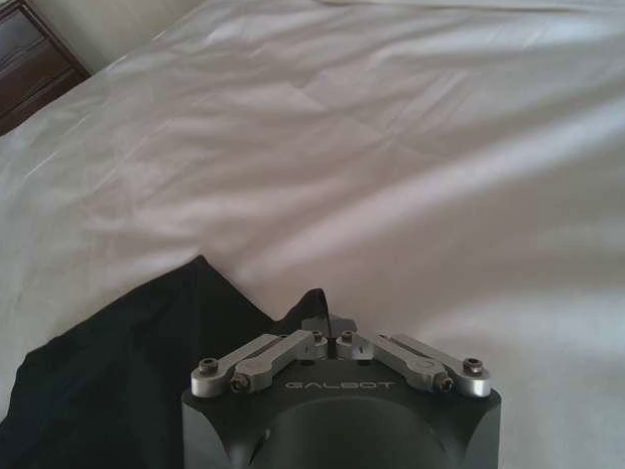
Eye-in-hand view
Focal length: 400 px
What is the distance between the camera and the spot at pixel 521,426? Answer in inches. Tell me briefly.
The spot at pixel 521,426 lies at roughly 7.2 inches from the camera.
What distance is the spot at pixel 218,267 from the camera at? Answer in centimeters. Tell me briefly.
The camera is separated from the spot at pixel 218,267 by 36.1 centimeters.
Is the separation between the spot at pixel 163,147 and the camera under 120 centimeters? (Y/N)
Y
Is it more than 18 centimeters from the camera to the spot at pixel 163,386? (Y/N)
Y
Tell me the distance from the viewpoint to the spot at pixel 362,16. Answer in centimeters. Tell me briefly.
The spot at pixel 362,16 is at a depth of 57.1 centimeters.
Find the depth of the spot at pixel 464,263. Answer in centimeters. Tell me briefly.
The distance between the lens and the spot at pixel 464,263 is 25.4 centimeters.
